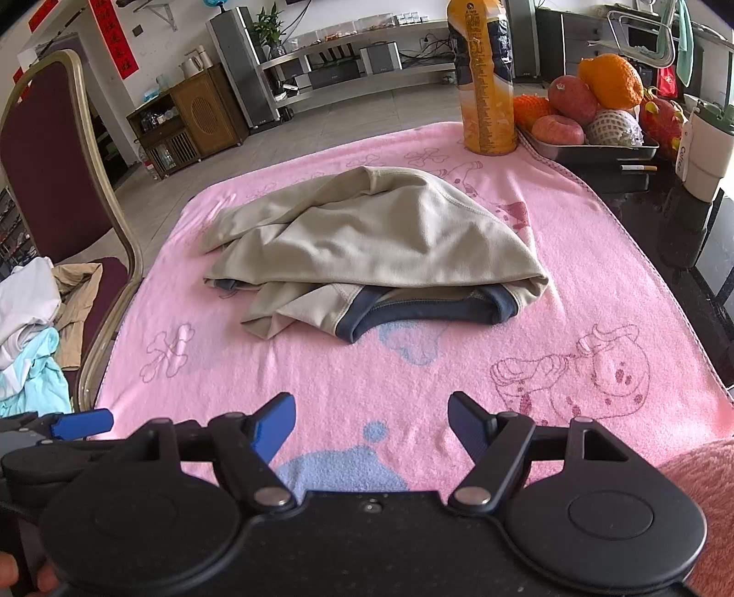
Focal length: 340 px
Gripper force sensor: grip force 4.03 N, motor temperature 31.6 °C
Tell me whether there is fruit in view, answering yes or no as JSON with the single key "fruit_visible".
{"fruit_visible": "yes"}

Between point [326, 53] and the dark blue collar at [423, 311], which is at greater depth?
point [326, 53]

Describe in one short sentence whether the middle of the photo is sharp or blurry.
The middle of the photo is fairly sharp, with the folds of the fabric clearly visible.

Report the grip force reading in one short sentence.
The grip force is 4.03 N.

Roughly how far is the dark blue collar at [423, 311] from the tall orange juice bottle at [486, 77] in the actual scene in centimetres?
35.7

How do the pink towel at [321, 368] and the tall orange juice bottle at [486, 77] compare, which is closer to the camera?
pink towel

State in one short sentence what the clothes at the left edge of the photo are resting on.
The clothes are resting on the seat of a dark red chair.

How far does the camera sit from point [301, 31] in centimetres?
167.1

